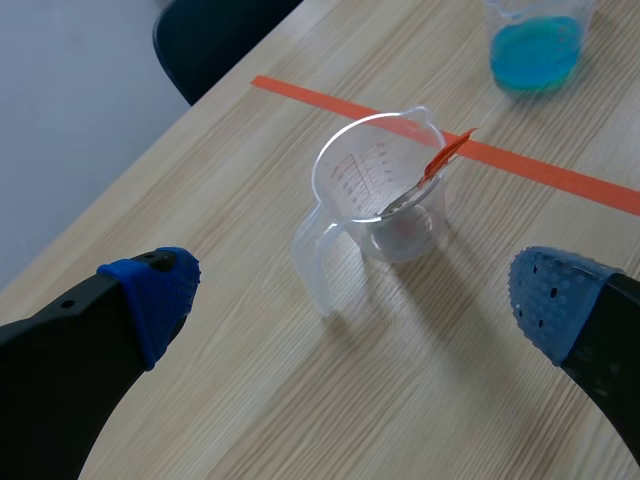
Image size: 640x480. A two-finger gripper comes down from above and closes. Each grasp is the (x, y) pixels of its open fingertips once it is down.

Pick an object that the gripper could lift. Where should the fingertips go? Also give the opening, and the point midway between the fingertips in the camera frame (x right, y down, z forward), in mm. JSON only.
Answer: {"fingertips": [[400, 200], [470, 191]], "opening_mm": 46, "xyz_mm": [75, -34, 265]}

